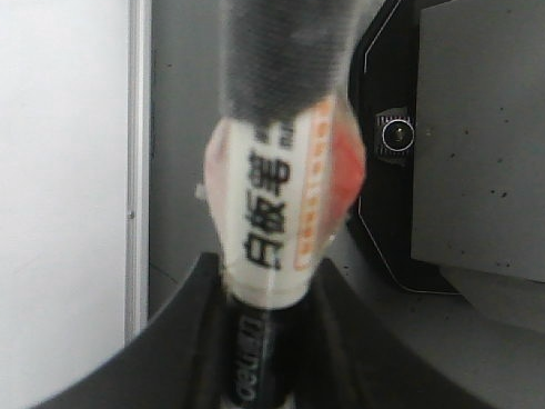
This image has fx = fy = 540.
Tell me the distance from the camera to the spot at pixel [291, 400]. Use meters. 0.119 m
So how far away from us is the spot at pixel [336, 29] in this picture (meters)? 0.075 m
Is the spot at pixel [3, 197] less than 0.1 m from the camera? no
